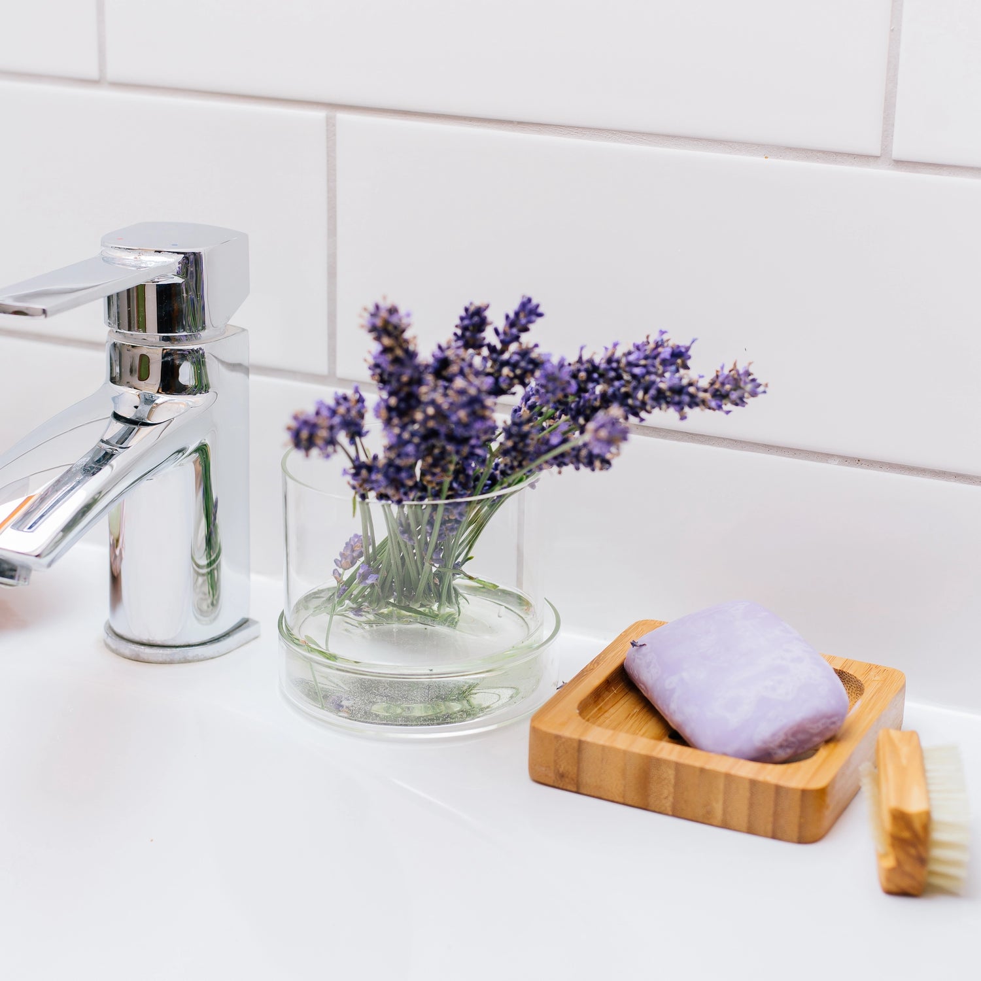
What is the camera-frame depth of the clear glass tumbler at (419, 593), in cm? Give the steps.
Opposite edges: (339, 459), (339, 727)
True span across the line of sight ≈ 8.5 cm
Span in the image = 727 - 459 = 268 px
Focal length ≈ 2680 px
Distance = focal length · true span / span in the image = 2680 · 8.5 / 268 = 85.0 cm
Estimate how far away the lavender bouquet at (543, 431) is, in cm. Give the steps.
Opposite edges: (332, 611), (690, 347)
True span across the line of sight ≈ 13.4 cm
Span in the image = √((690 - 332)² + (611 - 347)²) = 445 px
Distance = focal length · true span / span in the image = 2680 · 13.4 / 445 = 80.7 cm
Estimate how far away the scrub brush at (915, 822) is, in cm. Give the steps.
Opposite edges: (904, 731), (934, 892)
True span across the line of sight ≈ 4.8 cm
Span in the image = √((934 - 904)² + (892 - 731)²) = 164 px
Distance = focal length · true span / span in the image = 2680 · 4.8 / 164 = 78.4 cm
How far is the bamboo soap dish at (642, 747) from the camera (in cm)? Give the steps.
Opposite edges: (530, 719), (860, 785)
True span across the line of sight ≈ 10.2 cm
Span in the image = √((860 - 530)² + (785 - 719)²) = 337 px
Distance = focal length · true span / span in the image = 2680 · 10.2 / 337 = 81.1 cm
